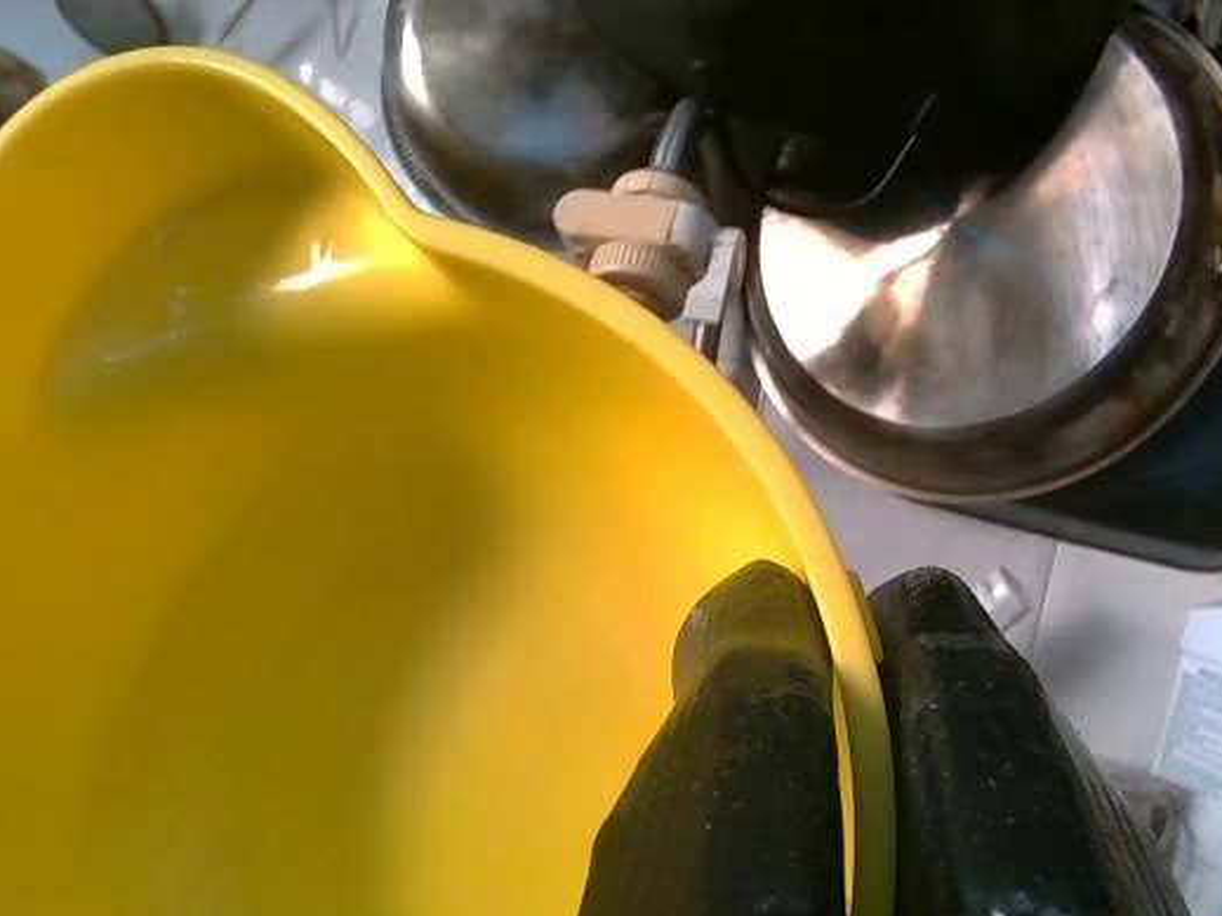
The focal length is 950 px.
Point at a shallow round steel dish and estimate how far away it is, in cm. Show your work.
Pixel: (978, 340)
Endpoints: (970, 182), (1114, 457)
Size in the image = √((1114 − 970)² + (457 − 182)²) = 310 px
Physical size ≈ 15.6 cm
Distance = focal length × physical size ÷ size in the image = 950 × 15.6 ÷ 310 = 47.8 cm
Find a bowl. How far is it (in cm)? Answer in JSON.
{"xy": [250, 354], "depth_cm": 13.2}
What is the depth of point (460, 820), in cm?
14.0
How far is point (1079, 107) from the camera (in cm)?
44.8
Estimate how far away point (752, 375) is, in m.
0.57
